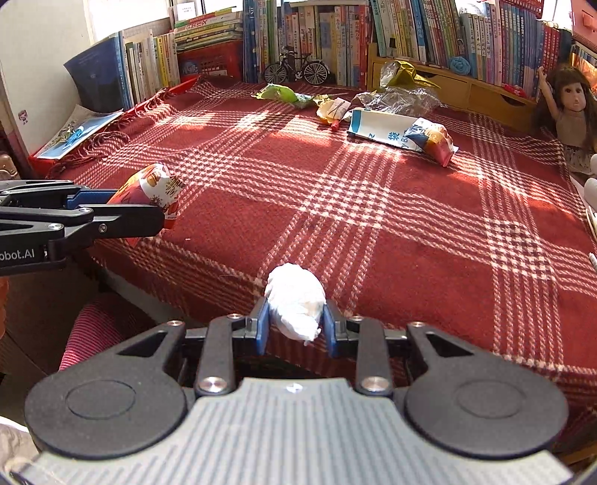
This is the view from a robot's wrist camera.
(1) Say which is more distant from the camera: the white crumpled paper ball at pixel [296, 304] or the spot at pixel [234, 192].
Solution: the spot at pixel [234, 192]
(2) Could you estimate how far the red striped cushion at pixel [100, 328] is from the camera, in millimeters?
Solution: 368 mm
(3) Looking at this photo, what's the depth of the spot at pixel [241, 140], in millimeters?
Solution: 412 mm
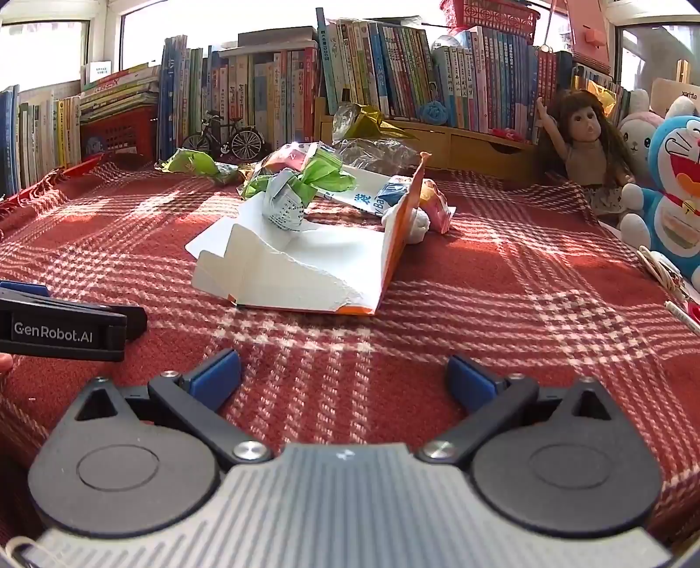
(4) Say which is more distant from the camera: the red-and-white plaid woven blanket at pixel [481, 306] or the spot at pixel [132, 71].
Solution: the spot at pixel [132, 71]
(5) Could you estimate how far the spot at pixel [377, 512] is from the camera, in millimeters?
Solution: 42 mm
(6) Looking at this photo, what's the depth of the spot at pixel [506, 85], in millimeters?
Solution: 521 mm
